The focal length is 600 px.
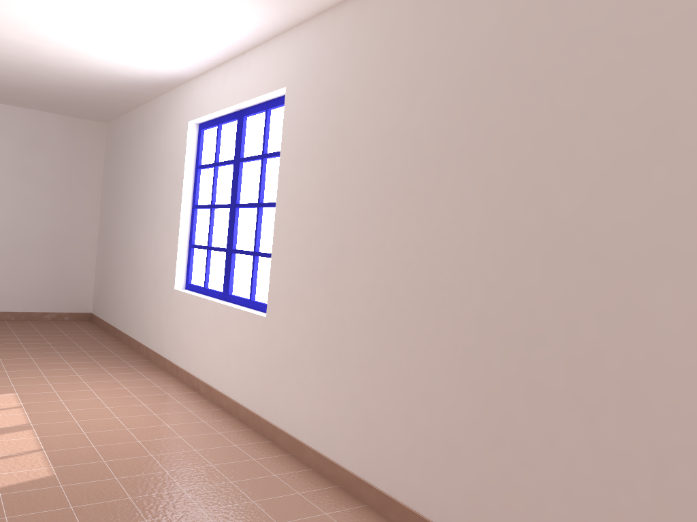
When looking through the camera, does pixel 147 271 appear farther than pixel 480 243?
Yes

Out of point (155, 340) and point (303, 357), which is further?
point (155, 340)

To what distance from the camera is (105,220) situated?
24.0 ft

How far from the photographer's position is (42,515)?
7.93 ft

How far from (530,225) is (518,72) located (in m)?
0.58

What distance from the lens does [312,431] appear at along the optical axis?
127 inches

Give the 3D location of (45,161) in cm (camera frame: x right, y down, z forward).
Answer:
(-362, -119, 722)

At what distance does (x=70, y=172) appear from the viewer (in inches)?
291

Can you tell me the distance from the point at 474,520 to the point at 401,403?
572 mm

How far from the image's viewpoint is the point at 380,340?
280cm

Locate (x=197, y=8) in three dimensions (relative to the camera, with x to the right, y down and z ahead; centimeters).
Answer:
(-88, -147, 352)

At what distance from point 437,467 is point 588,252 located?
1.08 meters

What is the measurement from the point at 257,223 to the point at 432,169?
6.08ft

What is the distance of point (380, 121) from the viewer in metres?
2.91

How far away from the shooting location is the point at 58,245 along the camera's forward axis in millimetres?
7359

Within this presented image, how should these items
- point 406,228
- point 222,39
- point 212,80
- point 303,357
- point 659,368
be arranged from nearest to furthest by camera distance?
point 659,368 → point 406,228 → point 303,357 → point 222,39 → point 212,80

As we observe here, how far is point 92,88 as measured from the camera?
5774 mm

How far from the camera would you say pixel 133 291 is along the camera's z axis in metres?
6.16

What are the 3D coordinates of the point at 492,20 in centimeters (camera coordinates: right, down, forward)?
(56, -94, 236)

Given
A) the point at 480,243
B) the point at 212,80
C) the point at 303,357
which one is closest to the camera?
the point at 480,243

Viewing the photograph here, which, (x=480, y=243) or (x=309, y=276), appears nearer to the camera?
(x=480, y=243)

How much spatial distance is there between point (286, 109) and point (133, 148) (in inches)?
134

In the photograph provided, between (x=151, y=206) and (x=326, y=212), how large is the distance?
3158mm
